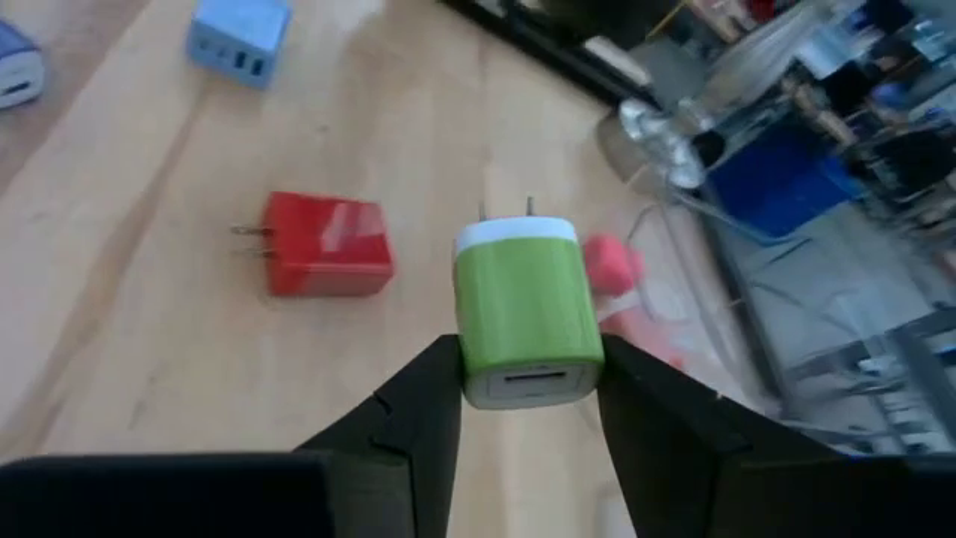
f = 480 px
[INFO] point-to-point distance the green charger near (522, 305)–the red charger near (324, 245): 15.5 cm.
[INFO] longest extent of the green charger near (522, 305): 4.1 cm.
[INFO] the green charger near (522, 305)_width: 2.7 cm.
[INFO] distance from camera to the light blue charger near (239, 35): 26.1 cm.
[INFO] farther from camera (the red charger near (324, 245) vs the green charger near (522, 305)): The red charger.
